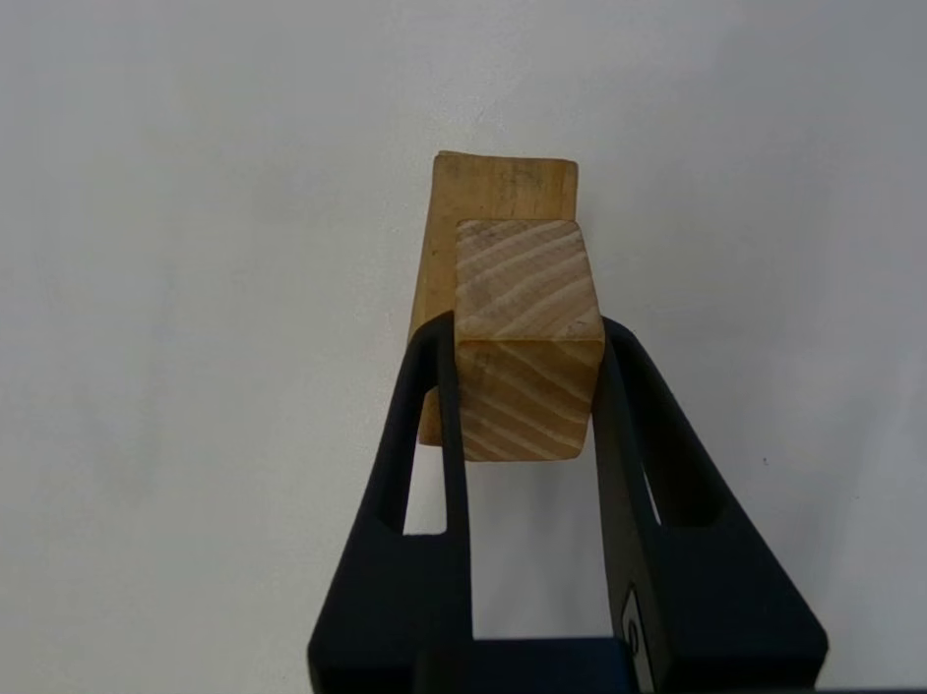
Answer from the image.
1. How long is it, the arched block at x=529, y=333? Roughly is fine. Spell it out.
forty-six millimetres
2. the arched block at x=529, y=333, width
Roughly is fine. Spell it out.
twenty-four millimetres
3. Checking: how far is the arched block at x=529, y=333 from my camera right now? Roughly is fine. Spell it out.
one hundred five millimetres
